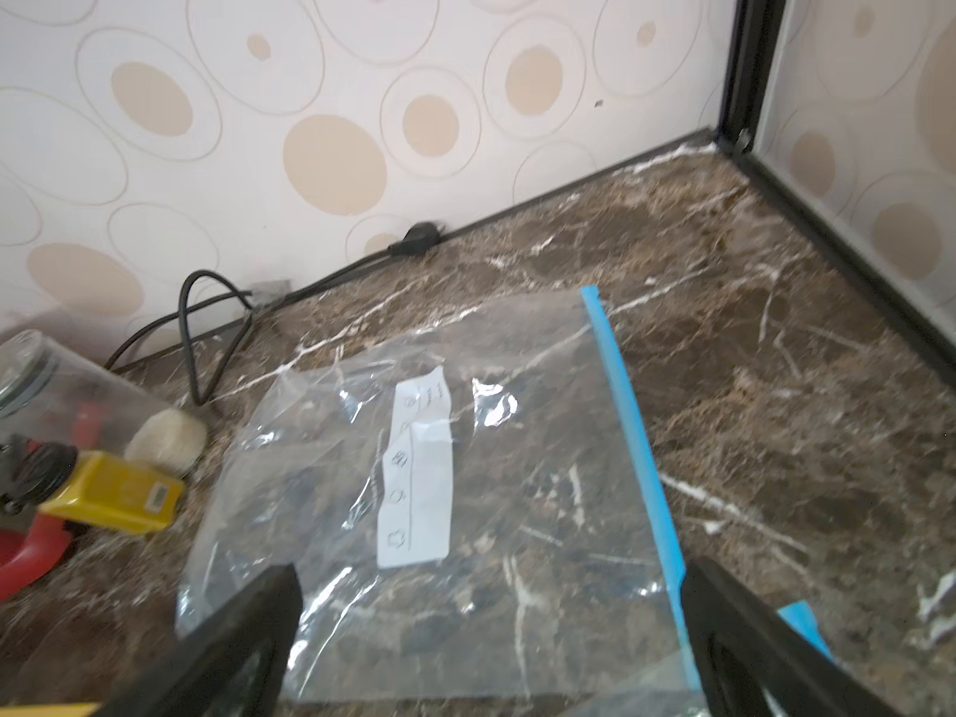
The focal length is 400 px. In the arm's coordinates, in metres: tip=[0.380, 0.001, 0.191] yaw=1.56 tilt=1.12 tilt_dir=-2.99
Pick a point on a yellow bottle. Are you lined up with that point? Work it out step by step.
Yellow bottle: pixel (87, 486)
Going straight down, the gripper lands at: (588, 637)
Error right in the image ≈ -0.363 m
Error up in the image ≈ 0.087 m
Image right, in the arm's axes = (cos(yaw), sin(yaw)) = (cos(1.56), sin(1.56)) = (0.011, 1.000)
Image up, in the arm's axes = (-sin(yaw), cos(yaw)) = (-1.000, 0.011)
Move = error right × image right + error up × image up = -0.363 × (0.011, 1.000) + 0.087 × (-1.000, 0.011) = (-0.091, -0.362) m
Target = tip + move = (0.380, 0.001) + (-0.091, -0.362) = (0.289, -0.361) m
Length of the move = √((-0.091)² + (-0.362)²) = 0.373 m
Lined up (within 0.02 m)? 0.373 ≥ 0.02, so no
